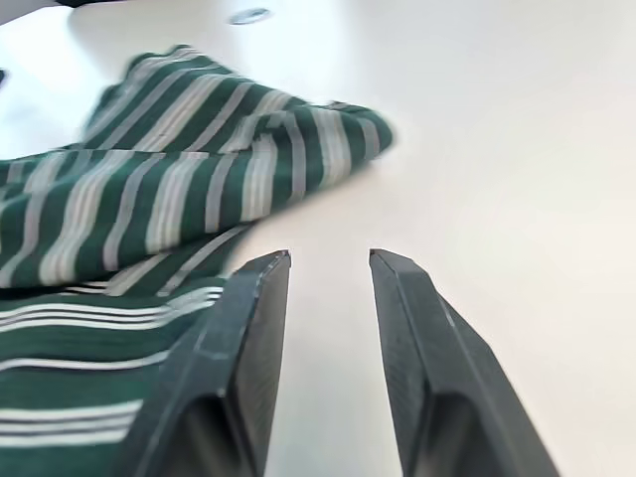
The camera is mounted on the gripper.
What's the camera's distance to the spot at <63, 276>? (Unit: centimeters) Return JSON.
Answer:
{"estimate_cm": 14.7}
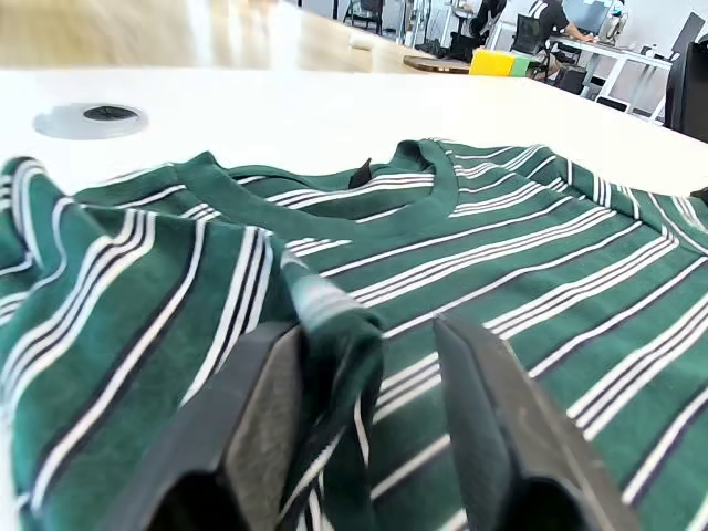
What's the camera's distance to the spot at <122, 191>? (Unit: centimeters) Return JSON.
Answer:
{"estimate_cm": 15.1}
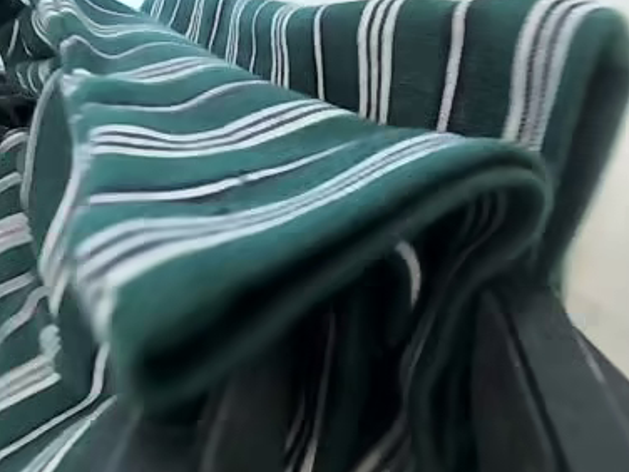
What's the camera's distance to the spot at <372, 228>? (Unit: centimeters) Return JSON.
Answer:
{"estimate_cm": 6.6}
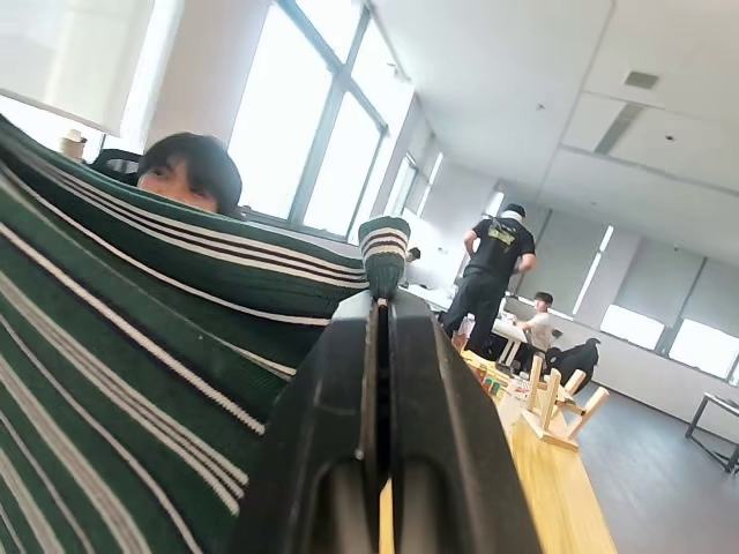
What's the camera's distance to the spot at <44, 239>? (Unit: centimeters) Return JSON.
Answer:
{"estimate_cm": 14.0}
